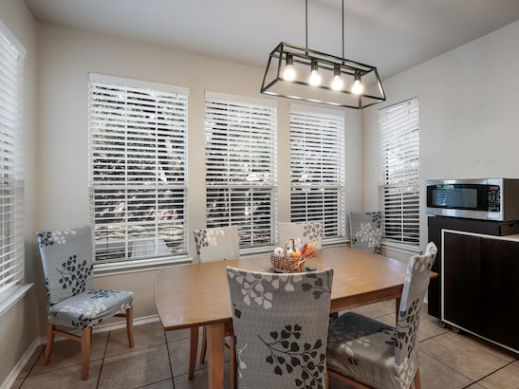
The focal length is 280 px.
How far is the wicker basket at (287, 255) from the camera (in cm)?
195.5
